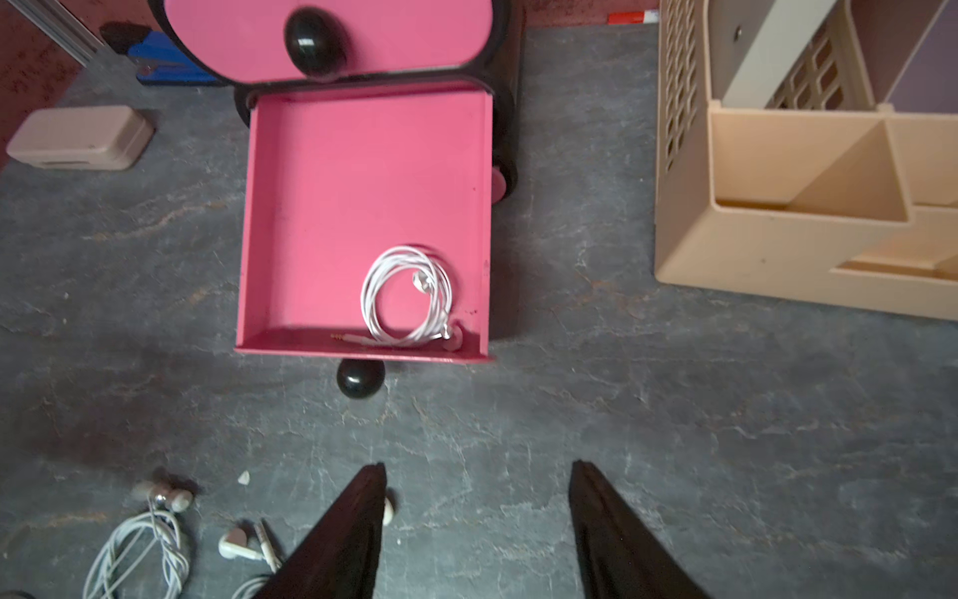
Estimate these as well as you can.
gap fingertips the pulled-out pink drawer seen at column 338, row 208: 214 mm
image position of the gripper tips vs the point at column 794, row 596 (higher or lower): higher
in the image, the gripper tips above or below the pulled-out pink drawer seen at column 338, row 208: below
